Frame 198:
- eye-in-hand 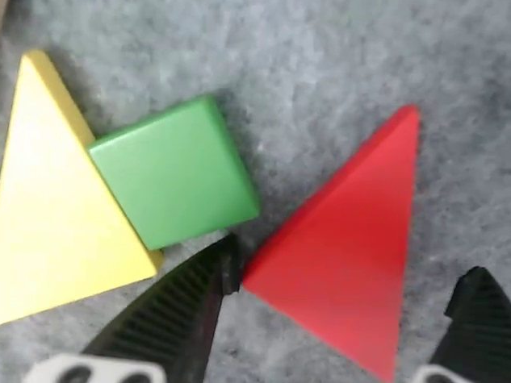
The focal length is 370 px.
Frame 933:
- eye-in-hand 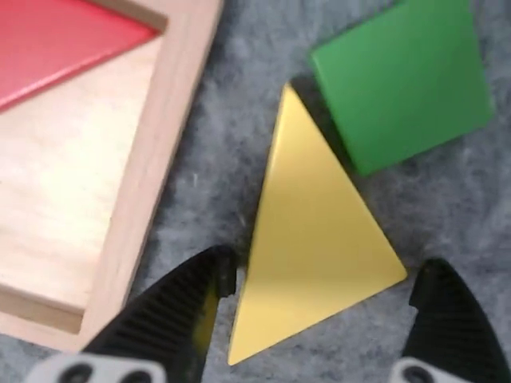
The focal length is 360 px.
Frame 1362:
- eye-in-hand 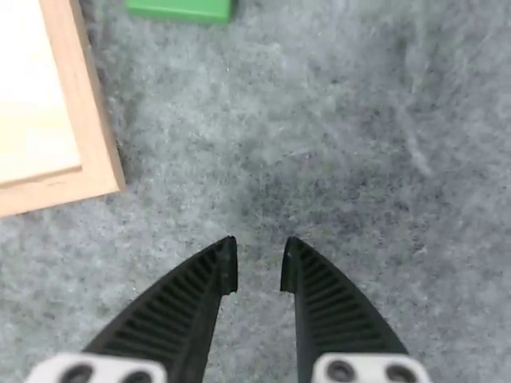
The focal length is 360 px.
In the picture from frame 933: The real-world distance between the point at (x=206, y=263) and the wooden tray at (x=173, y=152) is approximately 3.5 cm.
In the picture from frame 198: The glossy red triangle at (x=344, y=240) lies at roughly 10.7 cm from the camera.
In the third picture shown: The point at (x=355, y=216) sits 14.2 cm from the camera.
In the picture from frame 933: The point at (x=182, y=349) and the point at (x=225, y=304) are 4.8 cm apart.
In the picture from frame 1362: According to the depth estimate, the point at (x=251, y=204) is 14.1 cm from the camera.
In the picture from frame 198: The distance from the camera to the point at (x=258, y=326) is 13.3 cm.
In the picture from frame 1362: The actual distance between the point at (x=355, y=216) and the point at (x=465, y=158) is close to 4.8 cm.
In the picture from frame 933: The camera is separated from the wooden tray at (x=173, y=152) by 10.5 cm.
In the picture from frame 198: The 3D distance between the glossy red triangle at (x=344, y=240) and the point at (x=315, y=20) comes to 6.0 cm.
